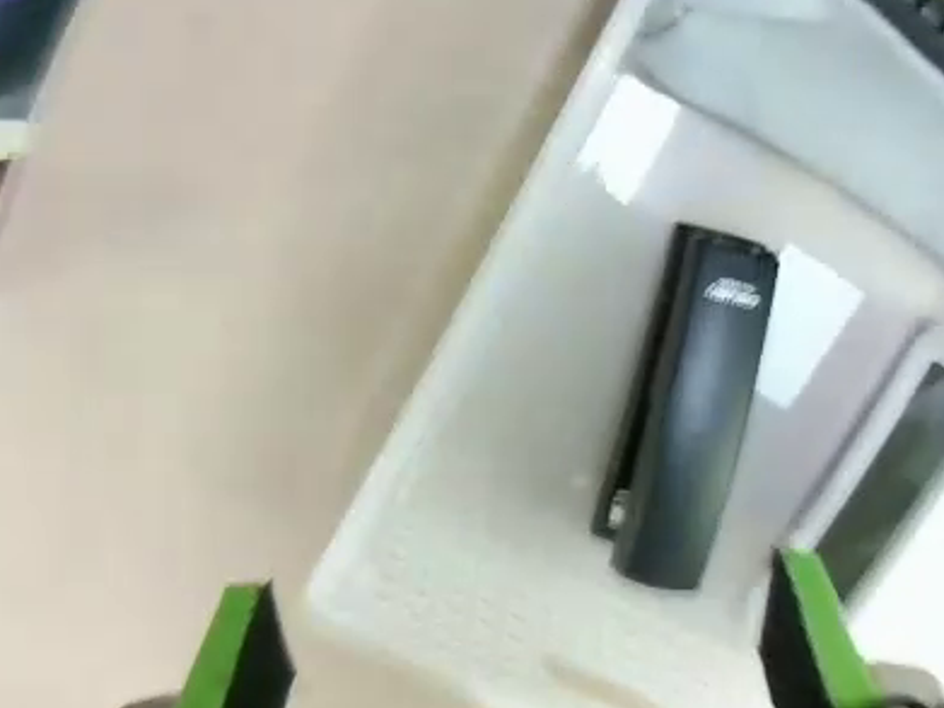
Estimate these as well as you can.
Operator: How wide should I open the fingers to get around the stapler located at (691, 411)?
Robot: Close to 4.2 centimetres.
